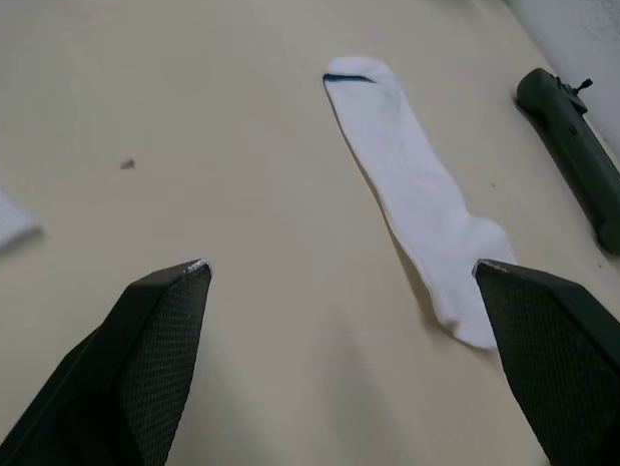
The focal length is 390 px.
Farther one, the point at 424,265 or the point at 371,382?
point at 424,265

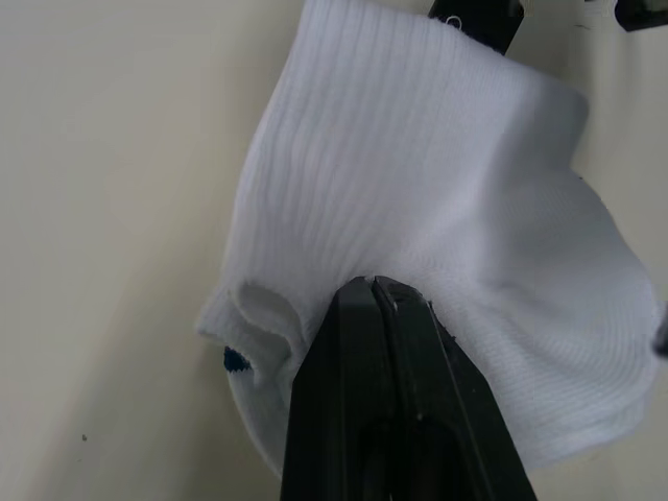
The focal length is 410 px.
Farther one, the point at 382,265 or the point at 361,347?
point at 382,265

